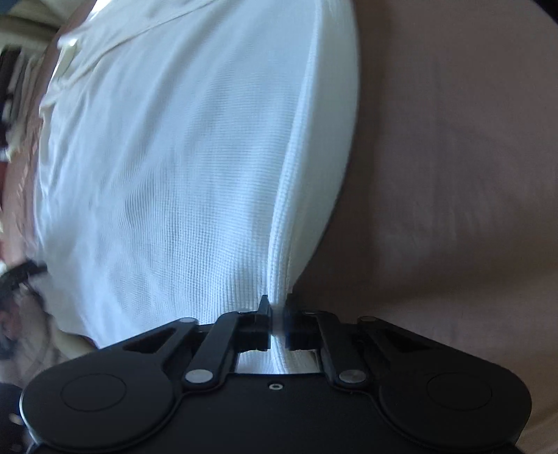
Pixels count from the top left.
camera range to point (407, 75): 14.0 cm
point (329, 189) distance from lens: 14.9 cm
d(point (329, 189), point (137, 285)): 18.6 cm
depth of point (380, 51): 14.4 cm
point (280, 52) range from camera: 14.7 cm
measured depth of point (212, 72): 18.7 cm
